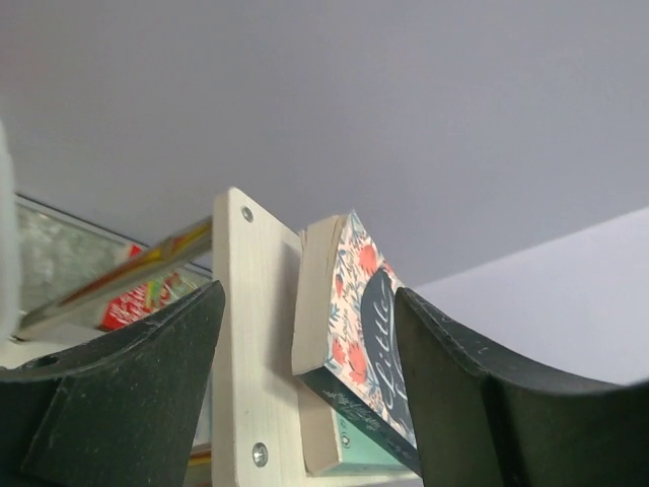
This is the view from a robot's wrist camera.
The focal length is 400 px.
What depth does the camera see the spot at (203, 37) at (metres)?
0.364 m
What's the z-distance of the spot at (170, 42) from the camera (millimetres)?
364 mm
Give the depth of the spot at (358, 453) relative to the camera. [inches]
10.0 in
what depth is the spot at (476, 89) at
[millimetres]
479 mm
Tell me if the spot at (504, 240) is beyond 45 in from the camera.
nope
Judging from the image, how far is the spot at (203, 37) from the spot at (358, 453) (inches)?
14.6 in
